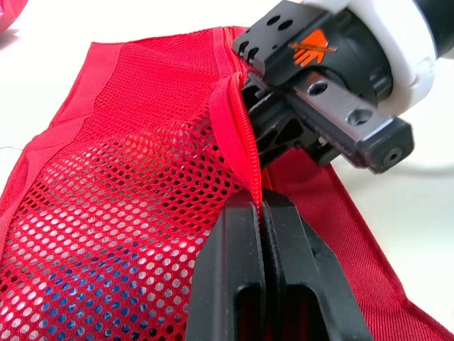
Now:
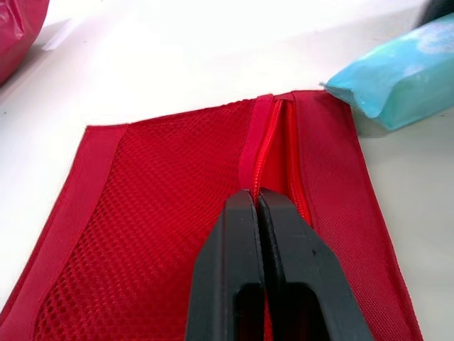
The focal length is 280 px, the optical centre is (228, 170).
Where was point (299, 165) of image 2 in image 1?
hidden
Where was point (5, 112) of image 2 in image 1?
out of view
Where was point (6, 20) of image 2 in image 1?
out of view
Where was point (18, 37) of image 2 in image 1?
out of view
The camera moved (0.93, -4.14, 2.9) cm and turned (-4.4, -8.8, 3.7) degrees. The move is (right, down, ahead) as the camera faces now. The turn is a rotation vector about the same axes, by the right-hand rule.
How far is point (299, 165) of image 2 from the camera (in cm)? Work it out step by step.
In image 1: hidden, so can't triangulate
Depth by eye ≈ 12.4 cm
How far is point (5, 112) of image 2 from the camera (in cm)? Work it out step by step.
In image 1: out of view, so can't triangulate
Depth by eye ≈ 29.8 cm
